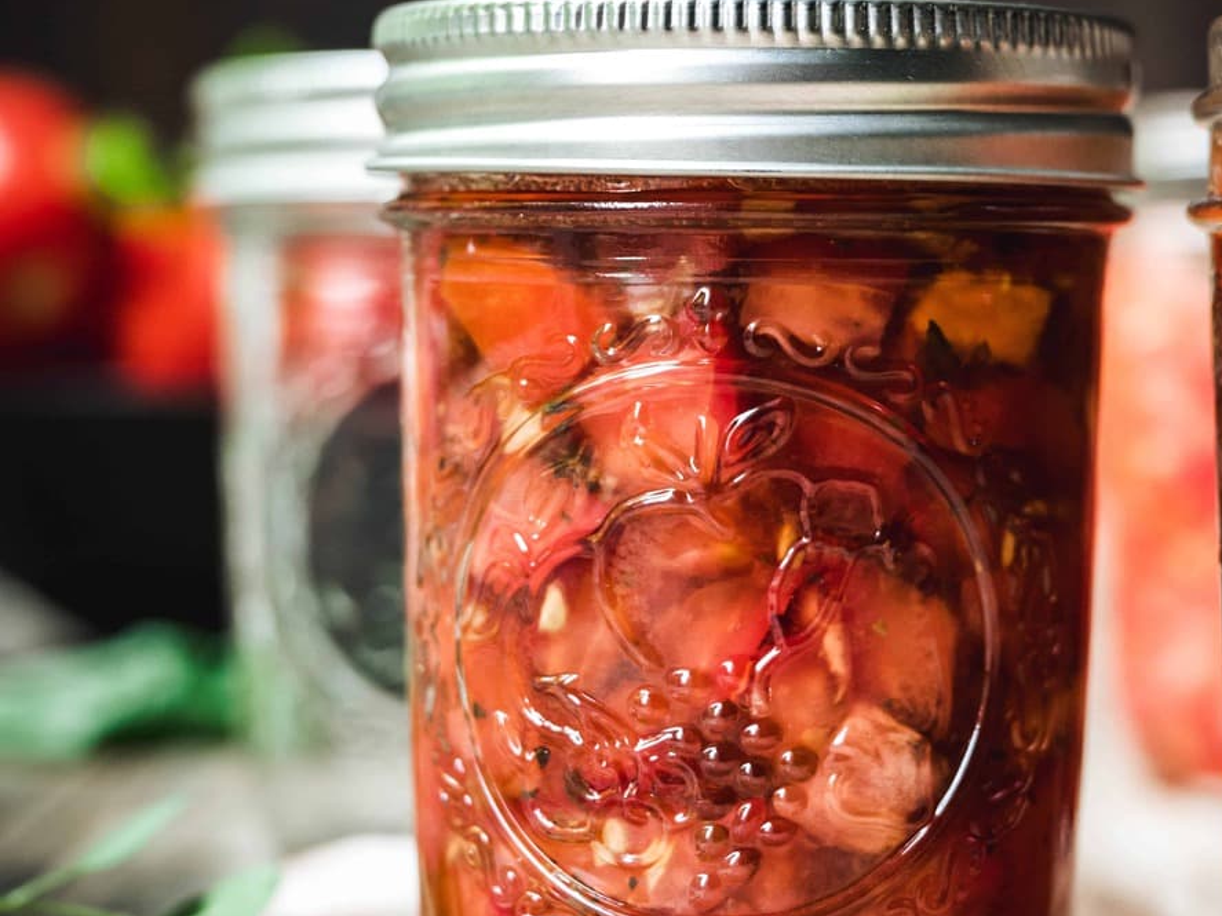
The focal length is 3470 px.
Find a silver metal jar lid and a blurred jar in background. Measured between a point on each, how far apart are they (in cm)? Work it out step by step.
Silver metal jar lid: at (754, 90), depth ≈ 33.6 cm
Blurred jar in background: at (313, 427), depth ≈ 46.8 cm
Difference across the image ≈ 7.3 cm
Depth difference = 46.8 − 33.6 = 13.2 cm
Straight-line distance = √(difference across the image² + depth difference²) = √(7.3² + 13.2²) = 15.1 cm
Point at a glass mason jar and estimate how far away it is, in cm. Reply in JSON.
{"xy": [754, 542], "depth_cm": 33.2}
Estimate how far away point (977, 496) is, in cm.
33.9
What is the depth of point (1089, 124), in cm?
35.3
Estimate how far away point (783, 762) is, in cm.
33.3
